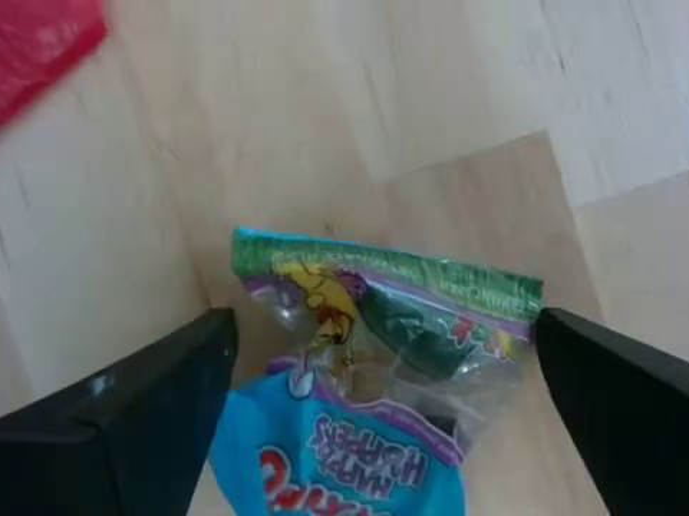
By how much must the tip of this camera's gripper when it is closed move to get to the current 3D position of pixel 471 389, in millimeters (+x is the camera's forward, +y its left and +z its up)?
(1, -18, -13)

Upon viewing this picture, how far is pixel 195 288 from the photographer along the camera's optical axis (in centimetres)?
10.9

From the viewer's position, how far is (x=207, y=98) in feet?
0.35

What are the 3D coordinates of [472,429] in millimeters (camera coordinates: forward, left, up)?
(111, -31, -41)

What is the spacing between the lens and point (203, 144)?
0.352 feet

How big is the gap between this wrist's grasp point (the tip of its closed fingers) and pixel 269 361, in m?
0.03

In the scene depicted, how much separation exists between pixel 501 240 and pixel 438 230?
0.01m

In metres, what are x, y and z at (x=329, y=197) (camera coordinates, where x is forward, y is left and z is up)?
(0.108, 0.003, 0.014)

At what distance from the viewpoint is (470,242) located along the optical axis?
0.11 metres

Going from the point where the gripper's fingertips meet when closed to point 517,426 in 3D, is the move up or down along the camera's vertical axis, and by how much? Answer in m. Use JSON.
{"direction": "down", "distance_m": 0.022}

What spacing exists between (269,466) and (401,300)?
44 millimetres

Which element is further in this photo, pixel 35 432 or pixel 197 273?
pixel 197 273

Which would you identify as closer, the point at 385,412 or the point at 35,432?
the point at 35,432

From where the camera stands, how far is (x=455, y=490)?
10.1cm

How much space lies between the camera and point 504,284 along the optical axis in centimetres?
10.4

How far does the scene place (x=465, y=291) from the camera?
0.328 ft

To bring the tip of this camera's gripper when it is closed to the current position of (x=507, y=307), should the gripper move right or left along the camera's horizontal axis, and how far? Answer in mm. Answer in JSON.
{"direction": "right", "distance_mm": 24}

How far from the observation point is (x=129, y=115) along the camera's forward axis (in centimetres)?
10.7

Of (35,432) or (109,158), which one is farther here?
(109,158)

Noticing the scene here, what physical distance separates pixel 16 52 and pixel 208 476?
0.10 meters

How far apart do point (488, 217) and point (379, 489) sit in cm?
6.5

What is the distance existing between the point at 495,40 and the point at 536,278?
0.184 feet

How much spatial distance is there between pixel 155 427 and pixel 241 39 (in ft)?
0.27

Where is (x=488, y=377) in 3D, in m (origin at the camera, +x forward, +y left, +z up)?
(0.110, -0.034, -0.028)

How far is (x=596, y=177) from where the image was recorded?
108mm
